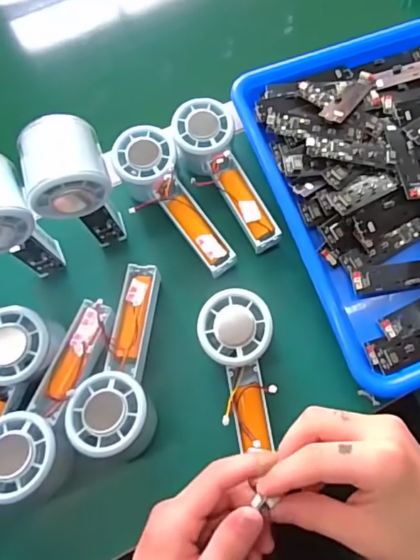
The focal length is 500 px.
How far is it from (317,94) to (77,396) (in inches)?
13.51

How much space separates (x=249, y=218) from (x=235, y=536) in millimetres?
246

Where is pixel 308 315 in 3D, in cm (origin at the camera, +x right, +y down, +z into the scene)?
(9.1, 3.2, 46.3)

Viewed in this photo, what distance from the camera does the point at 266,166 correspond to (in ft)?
1.506

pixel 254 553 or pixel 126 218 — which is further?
pixel 126 218

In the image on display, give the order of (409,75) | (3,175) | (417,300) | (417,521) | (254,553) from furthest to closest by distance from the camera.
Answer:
(409,75)
(417,300)
(3,175)
(254,553)
(417,521)

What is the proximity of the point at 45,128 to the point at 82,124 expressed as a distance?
2.7 cm

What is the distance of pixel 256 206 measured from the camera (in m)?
0.453

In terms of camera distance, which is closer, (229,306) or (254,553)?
(254,553)

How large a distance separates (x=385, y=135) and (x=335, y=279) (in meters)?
0.150

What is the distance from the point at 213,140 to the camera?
449 mm

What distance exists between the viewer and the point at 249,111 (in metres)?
0.482

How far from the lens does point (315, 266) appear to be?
0.430 metres

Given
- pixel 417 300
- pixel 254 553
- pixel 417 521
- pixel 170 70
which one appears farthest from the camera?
pixel 170 70

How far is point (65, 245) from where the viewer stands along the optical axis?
495 mm

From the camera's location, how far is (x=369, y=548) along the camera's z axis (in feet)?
0.995

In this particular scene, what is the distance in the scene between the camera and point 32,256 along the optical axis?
1.473 ft

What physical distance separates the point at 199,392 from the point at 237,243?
13.7cm

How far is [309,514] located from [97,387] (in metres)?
0.175

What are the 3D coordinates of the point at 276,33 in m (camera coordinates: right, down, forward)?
(0.077, -0.290, 0.552)

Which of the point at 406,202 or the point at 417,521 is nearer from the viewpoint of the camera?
the point at 417,521

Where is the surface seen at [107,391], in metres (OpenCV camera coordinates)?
(-0.074, 0.080, 0.391)

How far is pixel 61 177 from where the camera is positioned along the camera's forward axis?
354 millimetres
